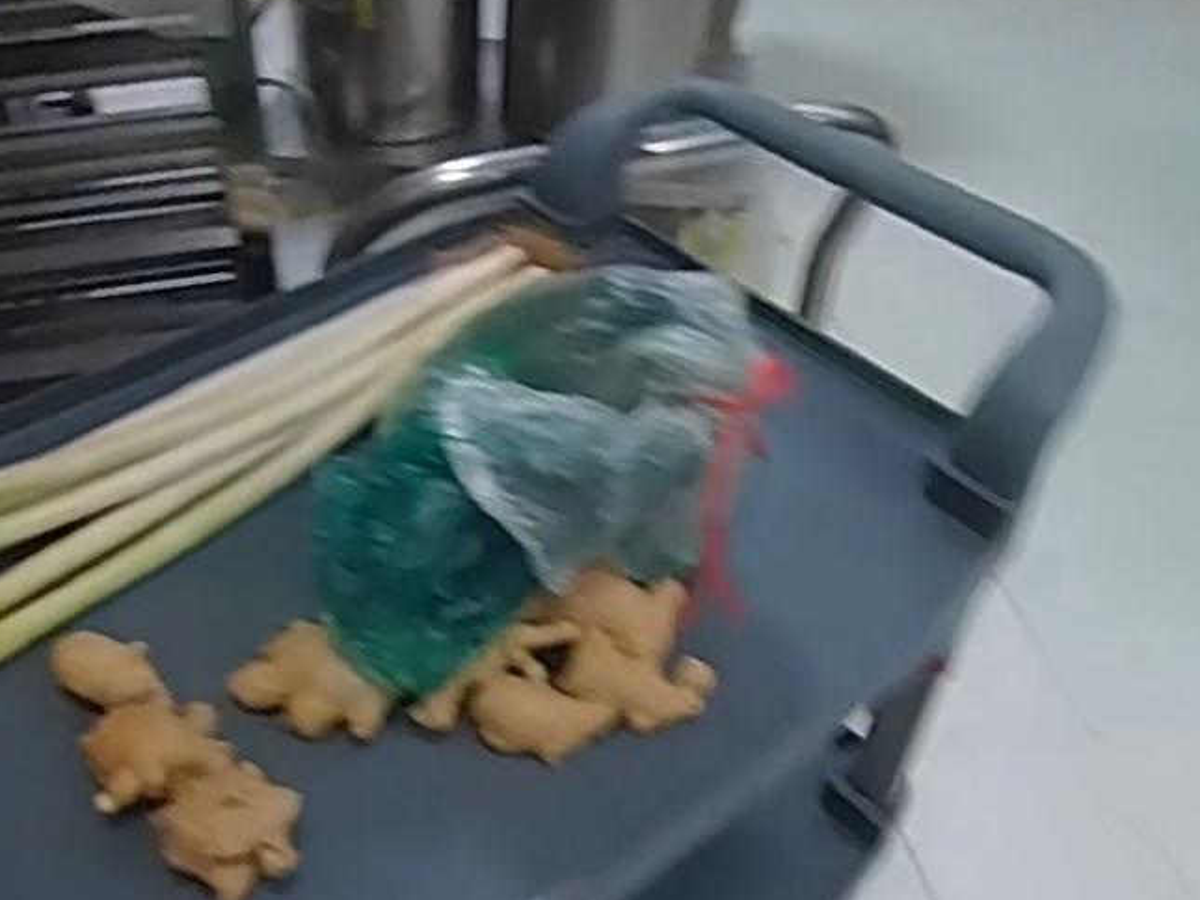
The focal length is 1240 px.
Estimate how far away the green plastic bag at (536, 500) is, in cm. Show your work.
Opposite edges: (311, 561), (766, 350)
Actual span ~ 27.4 cm
Span in pixels = sqrt((766 - 311)**2 + (561 - 350)**2) = 502 px
Depth = focal length * actual span / span in pixels = 1240 * 27.4 / 502 = 67.7 cm
